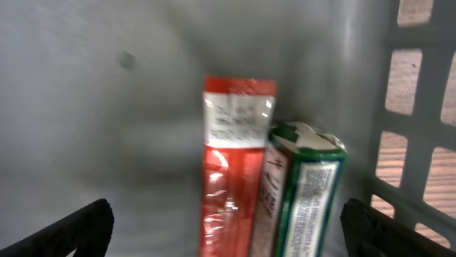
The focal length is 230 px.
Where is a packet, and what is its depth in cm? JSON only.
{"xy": [239, 98], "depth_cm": 10.7}
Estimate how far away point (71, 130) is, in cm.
10.6
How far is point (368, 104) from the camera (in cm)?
11.2
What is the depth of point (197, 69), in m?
0.106
